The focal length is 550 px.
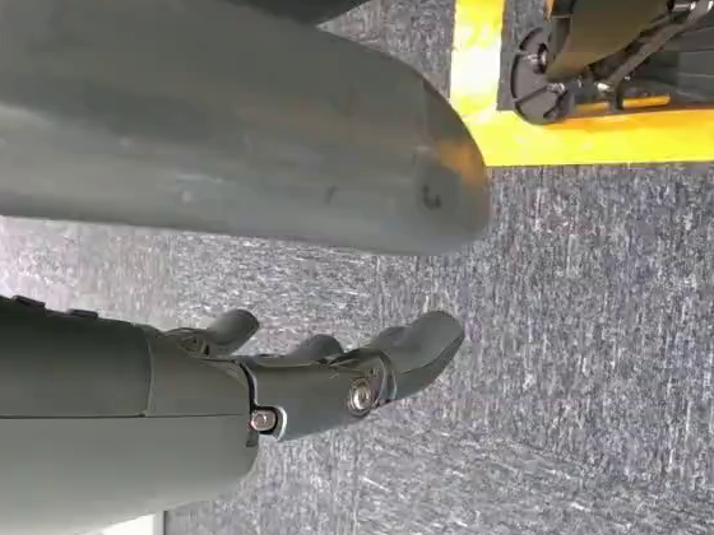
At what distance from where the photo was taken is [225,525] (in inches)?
35.65

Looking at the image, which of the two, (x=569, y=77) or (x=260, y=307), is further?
(x=260, y=307)

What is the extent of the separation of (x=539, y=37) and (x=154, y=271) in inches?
30.09

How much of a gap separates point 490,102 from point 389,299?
0.834 feet

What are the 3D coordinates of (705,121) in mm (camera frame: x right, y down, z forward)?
(286, -120, 481)

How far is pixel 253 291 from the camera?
0.844m

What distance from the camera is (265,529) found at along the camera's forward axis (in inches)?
33.16

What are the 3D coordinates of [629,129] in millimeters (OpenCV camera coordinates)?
(242, -124, 518)

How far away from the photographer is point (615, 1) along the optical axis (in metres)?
0.310

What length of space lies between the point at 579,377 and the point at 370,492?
0.317 m

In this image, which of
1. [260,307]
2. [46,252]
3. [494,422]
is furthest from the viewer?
[46,252]

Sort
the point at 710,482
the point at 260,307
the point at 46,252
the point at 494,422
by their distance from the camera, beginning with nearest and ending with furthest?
the point at 710,482
the point at 494,422
the point at 260,307
the point at 46,252

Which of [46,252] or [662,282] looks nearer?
[662,282]

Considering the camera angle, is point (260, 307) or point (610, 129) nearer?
point (610, 129)

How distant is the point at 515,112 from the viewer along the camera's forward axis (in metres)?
0.573

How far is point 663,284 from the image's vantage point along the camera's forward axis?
504 mm

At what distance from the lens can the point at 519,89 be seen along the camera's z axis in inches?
22.01

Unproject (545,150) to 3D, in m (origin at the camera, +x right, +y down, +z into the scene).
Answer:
(0.184, -0.115, 0.565)

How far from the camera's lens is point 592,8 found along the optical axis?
318mm

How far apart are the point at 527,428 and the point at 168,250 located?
68.4 cm

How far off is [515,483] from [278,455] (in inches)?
14.40

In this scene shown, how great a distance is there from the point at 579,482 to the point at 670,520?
7.8 centimetres

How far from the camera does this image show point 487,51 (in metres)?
0.599
